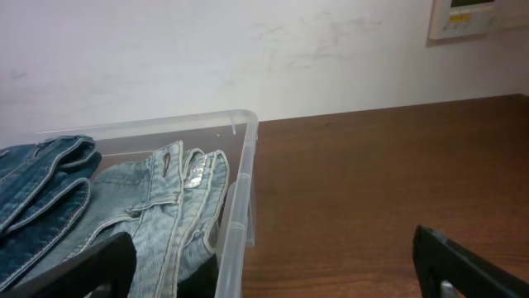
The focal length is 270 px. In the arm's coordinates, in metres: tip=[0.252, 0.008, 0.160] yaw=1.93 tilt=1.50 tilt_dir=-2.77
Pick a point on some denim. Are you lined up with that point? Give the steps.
Denim: pixel (48, 168)
Where the gripper would land if lowered straight down: below the image
Offset right in the image ≈ -0.203 m
Offset up in the image ≈ 0.136 m
Image right, in the arm's axes = (cos(yaw), sin(yaw)) = (cos(1.93), sin(1.93)) = (-0.352, 0.936)
Image up, in the arm's axes = (-sin(yaw), cos(yaw)) = (-0.936, -0.352)
Move = offset right × image right + offset up × image up = -0.203 × (-0.352, 0.936) + 0.136 × (-0.936, -0.352) = (-0.056, -0.238) m
Target = tip + move = (0.252, 0.008) + (-0.056, -0.238) = (0.196, -0.230) m
Length of the move = √((-0.056)² + (-0.238)²) = 0.244 m
Lined up (within 0.02 m)? 0.244 ≥ 0.02, so no
